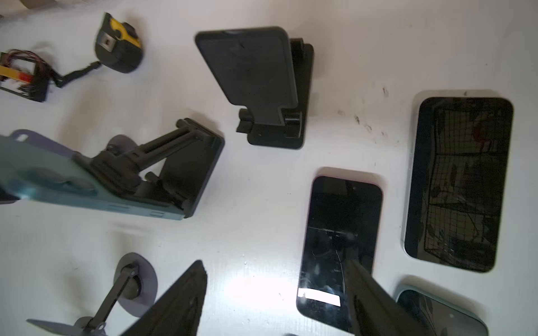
Q: Suppose the round-based grey stand at (135, 303) gets nudged to the right in the picture; would it end up more centred?
A: yes
Q: If the arm reached for the image centre instead of the round-based grey stand at (135, 303), which way would it need to shift to reach the round-based grey stand at (135, 303), left or right?
A: left
